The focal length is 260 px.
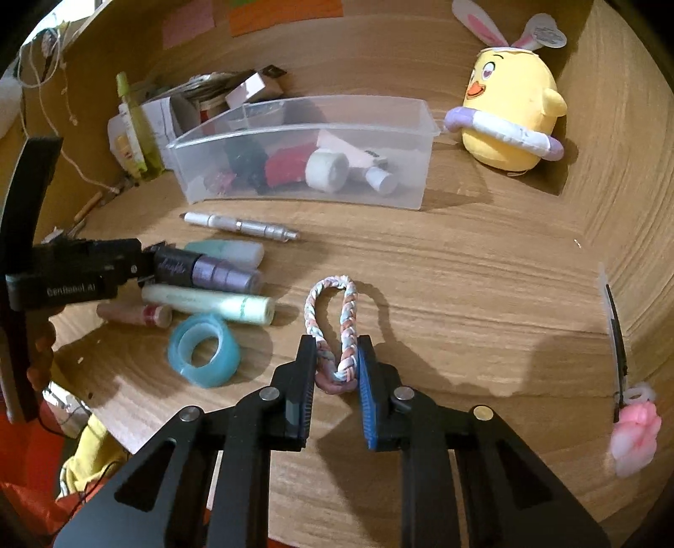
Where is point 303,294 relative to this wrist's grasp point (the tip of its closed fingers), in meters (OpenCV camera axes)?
(-0.019, -0.027, 0.033)

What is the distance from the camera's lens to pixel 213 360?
11.6 cm

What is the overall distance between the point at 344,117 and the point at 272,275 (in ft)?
0.81

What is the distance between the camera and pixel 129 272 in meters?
0.14

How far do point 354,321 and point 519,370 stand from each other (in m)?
0.10

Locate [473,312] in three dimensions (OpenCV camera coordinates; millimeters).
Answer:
(86, 20, 141)

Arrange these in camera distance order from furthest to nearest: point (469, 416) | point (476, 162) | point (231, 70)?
point (231, 70) → point (476, 162) → point (469, 416)

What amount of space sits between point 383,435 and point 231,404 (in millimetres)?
88

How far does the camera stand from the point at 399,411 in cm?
7.1

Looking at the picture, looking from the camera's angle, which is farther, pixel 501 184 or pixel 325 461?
pixel 501 184

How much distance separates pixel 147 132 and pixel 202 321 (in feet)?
1.33

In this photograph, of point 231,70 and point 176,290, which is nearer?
point 176,290

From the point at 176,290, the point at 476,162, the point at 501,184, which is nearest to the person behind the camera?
the point at 176,290

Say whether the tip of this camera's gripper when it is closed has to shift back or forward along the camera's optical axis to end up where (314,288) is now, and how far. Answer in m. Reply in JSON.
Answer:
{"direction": "forward", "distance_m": 0.029}

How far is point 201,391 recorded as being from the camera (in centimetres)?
12.1

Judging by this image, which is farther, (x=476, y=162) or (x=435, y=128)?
(x=476, y=162)

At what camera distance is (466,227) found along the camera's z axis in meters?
0.20

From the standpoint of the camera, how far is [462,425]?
0.06 meters

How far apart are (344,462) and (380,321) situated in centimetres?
7.9

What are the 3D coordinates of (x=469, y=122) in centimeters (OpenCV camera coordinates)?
(14.9, -17.0, 21.6)

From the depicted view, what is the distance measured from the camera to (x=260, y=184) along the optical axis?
0.758 feet

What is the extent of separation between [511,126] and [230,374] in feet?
1.04

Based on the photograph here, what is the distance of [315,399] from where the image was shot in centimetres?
11.7

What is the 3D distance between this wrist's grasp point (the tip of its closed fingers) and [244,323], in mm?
59

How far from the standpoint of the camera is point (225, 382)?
0.12 meters

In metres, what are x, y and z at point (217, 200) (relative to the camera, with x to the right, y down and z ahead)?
(-0.128, -0.089, 0.260)

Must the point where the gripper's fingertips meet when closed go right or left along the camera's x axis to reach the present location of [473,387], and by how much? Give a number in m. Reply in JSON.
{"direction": "right", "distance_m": 0.071}
